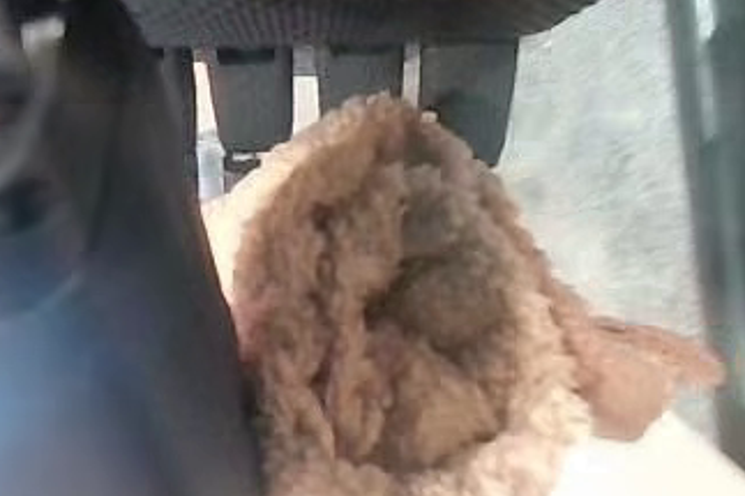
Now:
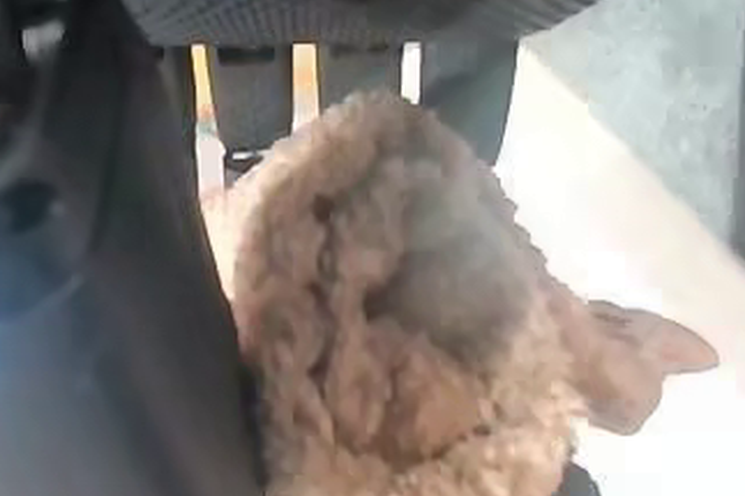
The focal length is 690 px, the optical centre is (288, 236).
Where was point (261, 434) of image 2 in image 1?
moved
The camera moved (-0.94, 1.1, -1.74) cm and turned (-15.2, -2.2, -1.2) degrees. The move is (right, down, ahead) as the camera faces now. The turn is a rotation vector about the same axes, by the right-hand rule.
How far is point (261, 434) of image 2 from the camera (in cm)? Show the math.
In image 1: it moved, so can't triangulate
Depth by eye: about 8.7 cm
